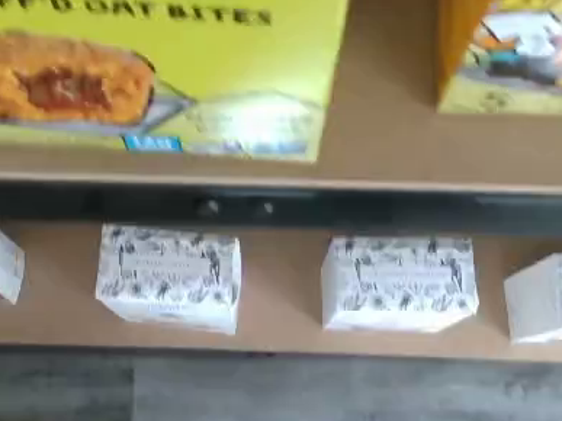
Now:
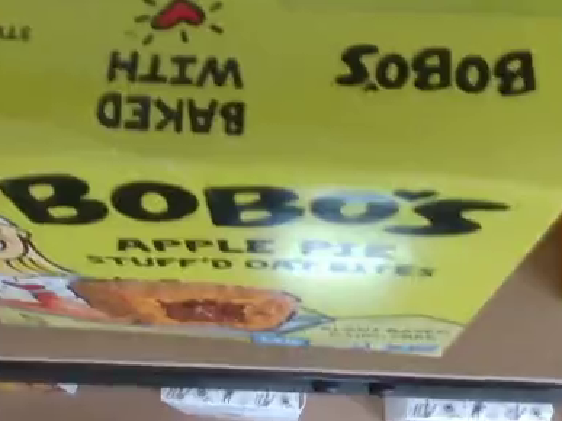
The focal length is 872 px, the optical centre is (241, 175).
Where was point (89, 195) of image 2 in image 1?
out of view
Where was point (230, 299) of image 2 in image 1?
[84, 67]
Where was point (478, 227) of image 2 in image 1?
out of view
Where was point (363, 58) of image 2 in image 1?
out of view
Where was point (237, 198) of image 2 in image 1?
out of view
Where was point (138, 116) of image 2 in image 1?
out of view
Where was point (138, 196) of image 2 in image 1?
out of view
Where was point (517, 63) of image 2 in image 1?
out of view
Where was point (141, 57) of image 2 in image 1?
out of view
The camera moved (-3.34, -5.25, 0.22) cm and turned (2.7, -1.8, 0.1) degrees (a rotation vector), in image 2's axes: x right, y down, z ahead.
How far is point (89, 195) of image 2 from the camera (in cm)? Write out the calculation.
Same point in image 1: out of view, so can't triangulate
Estimated depth ≈ 18.2 cm
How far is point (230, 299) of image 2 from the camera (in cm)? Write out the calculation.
Same point in image 1: (84, 67)
Lens distortion: small
Corrected for the turn = (84, 67) rotated by (-2.7, 1.8, -0.1) degrees = (113, 109)
Parallax in y = 109 - 299 = -190 px
Pixels from centre = 109 - 175 = -66 px
Depth = (focal length * move down - pixels from centre * move ahead) / parallax = (872 * (-5.25) - (-66) * 0.22) / (-190) = (-4578 - (-14.52)) / (-190) = -4563.48 / (-190) = 24.0 cm
